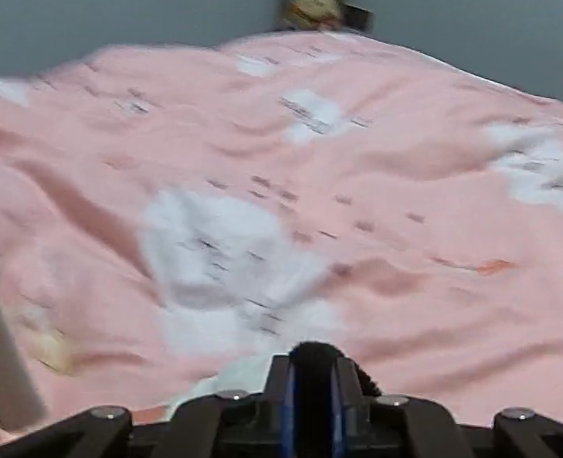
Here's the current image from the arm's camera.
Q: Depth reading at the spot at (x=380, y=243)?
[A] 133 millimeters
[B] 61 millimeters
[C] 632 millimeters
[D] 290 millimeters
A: C
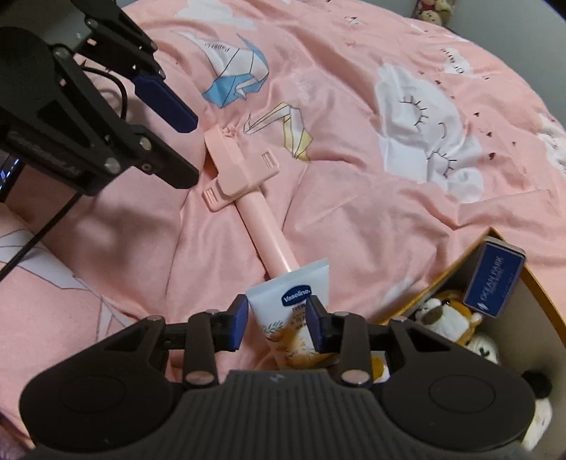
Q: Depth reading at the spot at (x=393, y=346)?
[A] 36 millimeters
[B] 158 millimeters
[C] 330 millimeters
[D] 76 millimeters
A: D
